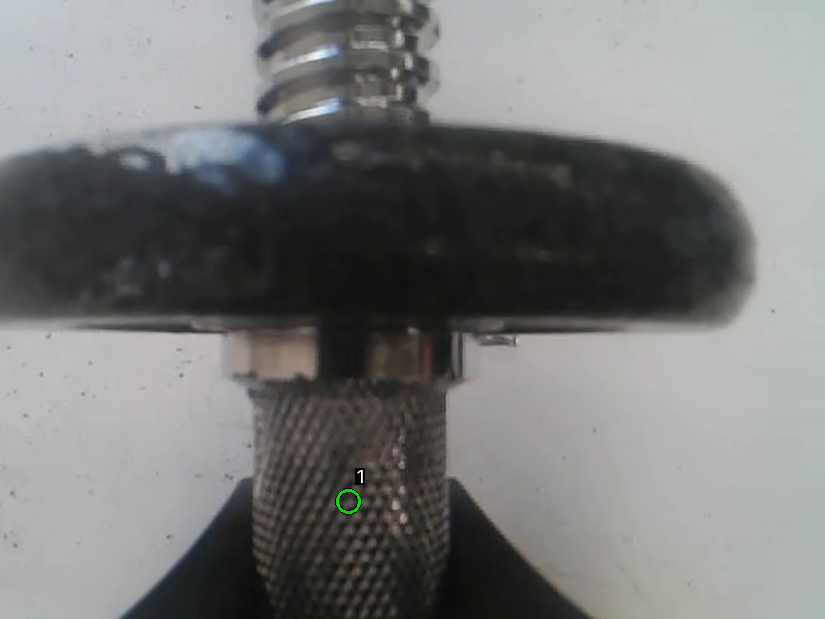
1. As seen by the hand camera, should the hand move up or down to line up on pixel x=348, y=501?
Up
